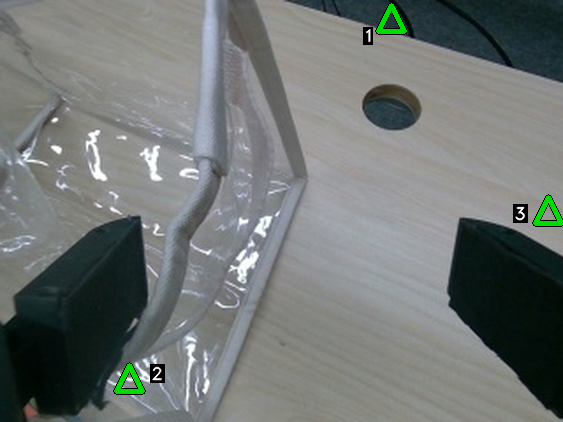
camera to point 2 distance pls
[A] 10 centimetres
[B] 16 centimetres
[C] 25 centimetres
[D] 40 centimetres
[C]
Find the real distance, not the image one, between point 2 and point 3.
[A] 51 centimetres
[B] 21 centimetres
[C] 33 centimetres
[C]
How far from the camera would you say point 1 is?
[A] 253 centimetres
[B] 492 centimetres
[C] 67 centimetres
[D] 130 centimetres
[D]
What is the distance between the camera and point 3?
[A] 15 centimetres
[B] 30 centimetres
[B]
